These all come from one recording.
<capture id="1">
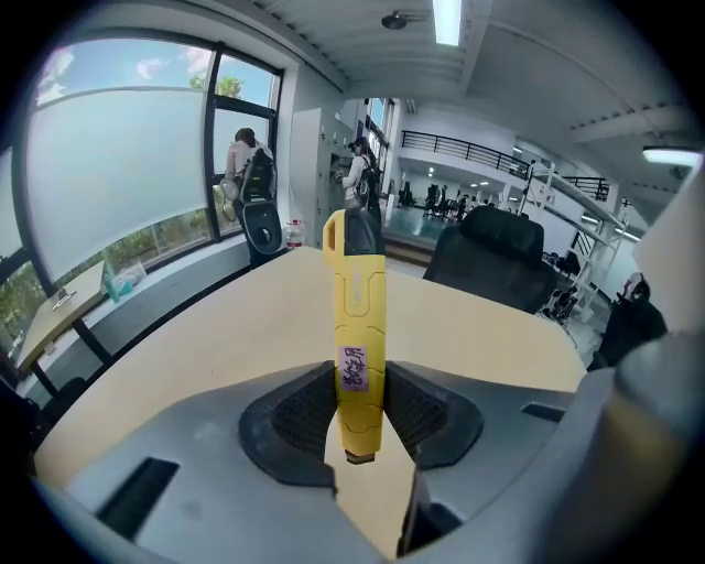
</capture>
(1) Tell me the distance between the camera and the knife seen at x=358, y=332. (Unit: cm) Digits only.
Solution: 8.7
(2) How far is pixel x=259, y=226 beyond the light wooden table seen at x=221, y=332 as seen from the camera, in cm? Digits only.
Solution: 101.4
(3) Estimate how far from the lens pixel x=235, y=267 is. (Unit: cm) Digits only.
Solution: 161.8
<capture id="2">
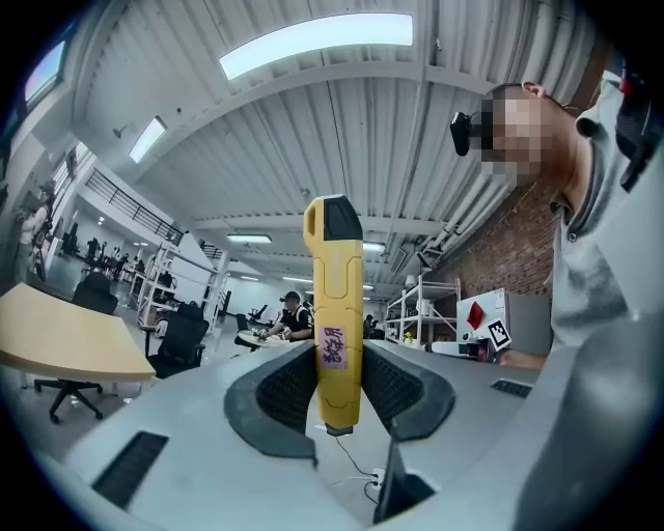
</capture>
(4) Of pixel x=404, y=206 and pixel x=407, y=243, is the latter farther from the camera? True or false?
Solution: true
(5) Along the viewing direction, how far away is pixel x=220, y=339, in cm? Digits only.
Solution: 359.8
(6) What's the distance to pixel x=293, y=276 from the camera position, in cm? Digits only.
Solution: 534.2
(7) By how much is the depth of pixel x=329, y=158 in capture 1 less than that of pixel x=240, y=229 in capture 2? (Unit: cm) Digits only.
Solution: 158.6
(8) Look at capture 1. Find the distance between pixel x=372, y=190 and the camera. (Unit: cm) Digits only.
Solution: 190.5
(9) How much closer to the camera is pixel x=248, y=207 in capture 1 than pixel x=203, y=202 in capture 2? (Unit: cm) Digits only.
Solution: 147.1
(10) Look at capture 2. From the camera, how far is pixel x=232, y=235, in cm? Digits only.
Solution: 318.5
